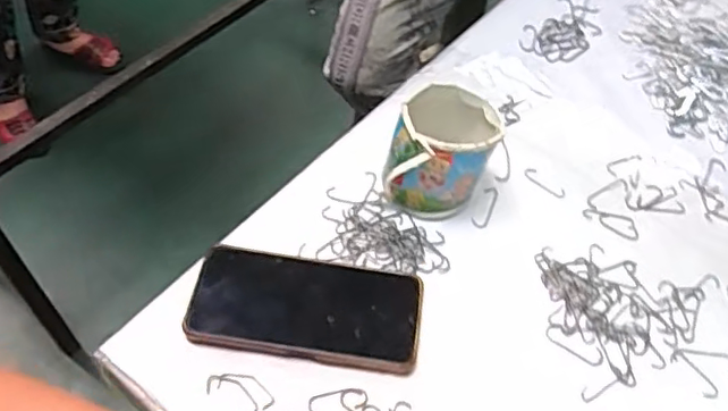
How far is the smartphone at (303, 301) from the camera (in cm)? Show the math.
Edges: (192, 292), (419, 328)
Actual span parallel to the image plane ≈ 17.3 cm
Span in the image = sqrt((419 - 192)^2 + (328 - 292)^2) = 230 px
Focal length ≈ 660 px
Distance from the camera = focal length * actual span / span in the image = 660 * 17.3 / 230 = 49.6 cm
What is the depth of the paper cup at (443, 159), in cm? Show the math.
Edges: (469, 90), (404, 209)
Actual span parallel to the image plane ≈ 11.4 cm
Span in the image = sqrt((469 - 404)^2 + (209 - 90)^2) = 136 px
Distance from the camera = focal length * actual span / span in the image = 660 * 11.4 / 136 = 55.3 cm
